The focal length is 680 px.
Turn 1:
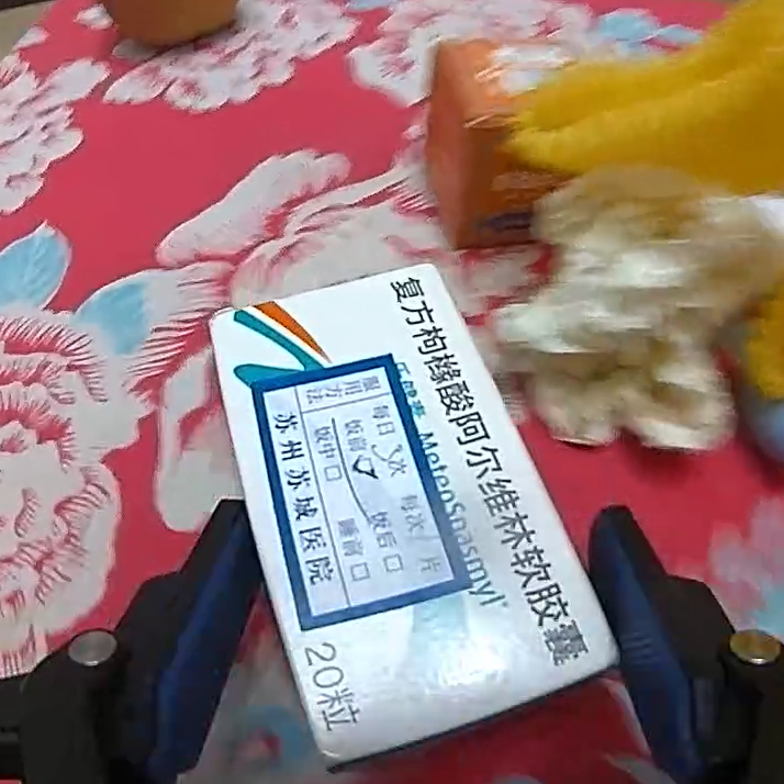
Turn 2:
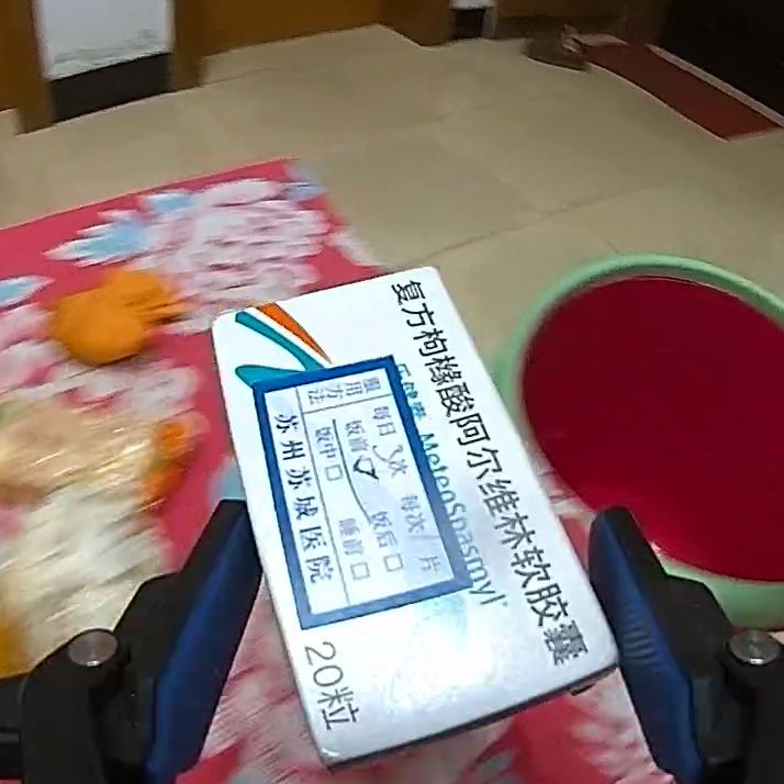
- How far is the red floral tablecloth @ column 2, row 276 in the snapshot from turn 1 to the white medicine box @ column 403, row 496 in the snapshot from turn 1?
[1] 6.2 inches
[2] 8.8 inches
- 1
